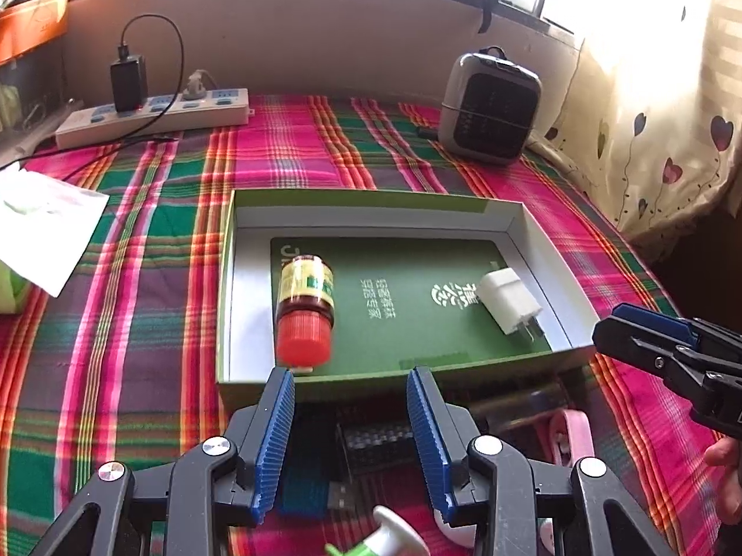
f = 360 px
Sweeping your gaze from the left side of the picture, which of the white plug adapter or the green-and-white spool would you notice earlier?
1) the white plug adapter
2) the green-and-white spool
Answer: 2
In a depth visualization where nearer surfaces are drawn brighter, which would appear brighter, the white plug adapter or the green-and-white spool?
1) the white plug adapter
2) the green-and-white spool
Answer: 2
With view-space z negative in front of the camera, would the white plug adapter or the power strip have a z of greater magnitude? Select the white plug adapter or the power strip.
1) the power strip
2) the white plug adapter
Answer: 1
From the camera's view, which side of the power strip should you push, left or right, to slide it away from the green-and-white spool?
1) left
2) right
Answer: 2
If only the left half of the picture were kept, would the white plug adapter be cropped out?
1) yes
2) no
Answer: 1
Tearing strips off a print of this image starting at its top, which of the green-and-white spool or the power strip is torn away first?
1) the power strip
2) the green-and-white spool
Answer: 1
